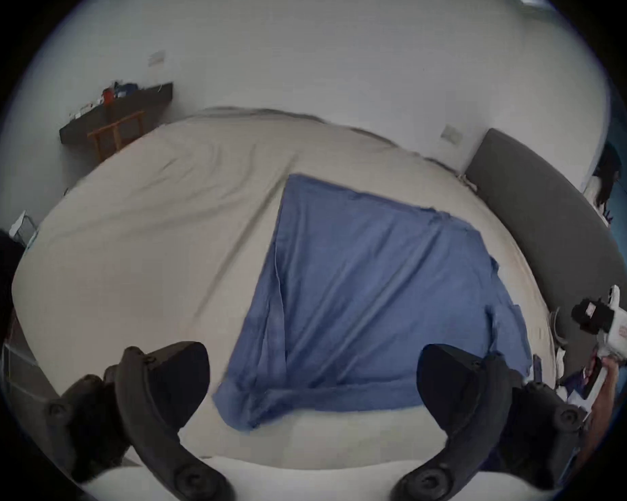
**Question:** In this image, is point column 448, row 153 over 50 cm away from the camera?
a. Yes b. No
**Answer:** a

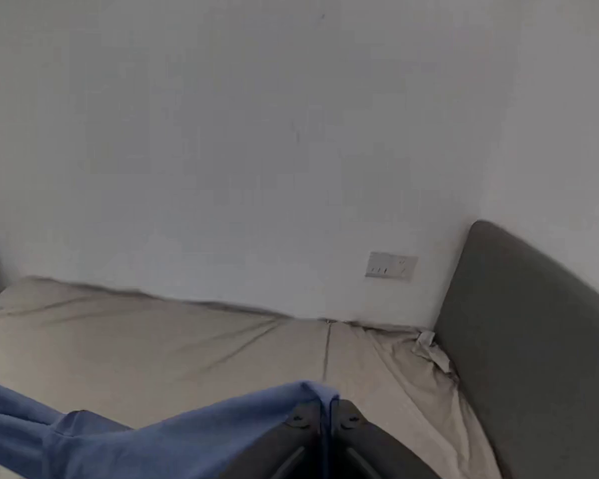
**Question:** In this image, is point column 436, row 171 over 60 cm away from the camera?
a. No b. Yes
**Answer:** b

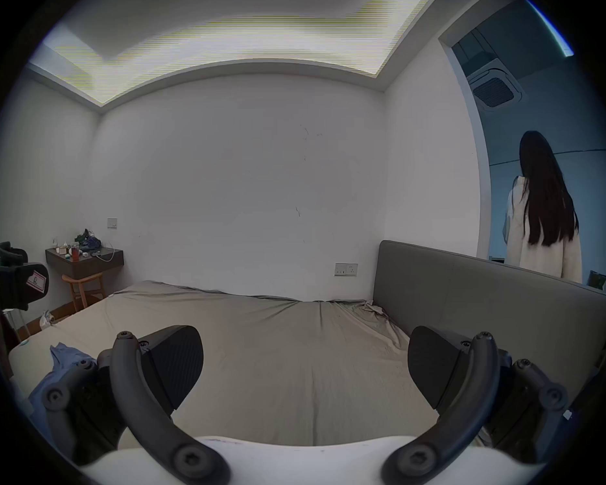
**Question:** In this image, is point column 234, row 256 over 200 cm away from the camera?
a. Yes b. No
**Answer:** b

